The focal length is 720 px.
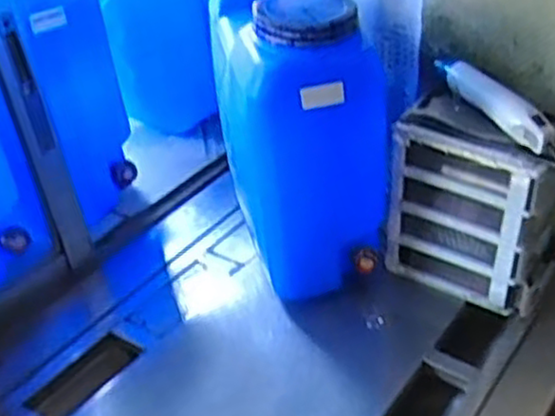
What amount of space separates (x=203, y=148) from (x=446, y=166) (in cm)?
66.3

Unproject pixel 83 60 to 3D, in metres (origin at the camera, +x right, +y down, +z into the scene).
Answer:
(-0.273, -0.213, 1.166)

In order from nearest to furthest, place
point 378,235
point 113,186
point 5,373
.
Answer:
1. point 5,373
2. point 378,235
3. point 113,186

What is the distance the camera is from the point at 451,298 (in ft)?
3.620

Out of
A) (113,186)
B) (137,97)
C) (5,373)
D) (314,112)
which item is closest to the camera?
(314,112)

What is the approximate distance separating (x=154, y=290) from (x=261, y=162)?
34.2cm

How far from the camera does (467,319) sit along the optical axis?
1065mm

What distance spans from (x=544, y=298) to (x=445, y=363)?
0.193 metres

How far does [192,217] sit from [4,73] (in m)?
0.442

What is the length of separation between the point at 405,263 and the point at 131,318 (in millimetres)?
421

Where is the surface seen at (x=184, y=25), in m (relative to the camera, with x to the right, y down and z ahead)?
(-0.160, -0.335, 1.436)

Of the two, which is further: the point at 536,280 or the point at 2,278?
the point at 2,278

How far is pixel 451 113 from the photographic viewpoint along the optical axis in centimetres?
102.0

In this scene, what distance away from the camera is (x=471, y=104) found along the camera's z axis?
3.288 ft

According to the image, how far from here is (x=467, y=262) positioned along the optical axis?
1.054m

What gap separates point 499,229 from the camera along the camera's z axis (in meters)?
0.976

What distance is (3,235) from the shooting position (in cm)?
117.4

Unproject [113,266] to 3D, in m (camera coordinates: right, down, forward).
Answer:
(-0.252, 0.097, 1.224)

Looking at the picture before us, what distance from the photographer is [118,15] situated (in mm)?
1400

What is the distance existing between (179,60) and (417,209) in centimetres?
63.4

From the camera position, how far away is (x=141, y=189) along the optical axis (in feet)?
4.609

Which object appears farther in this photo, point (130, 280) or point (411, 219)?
point (130, 280)
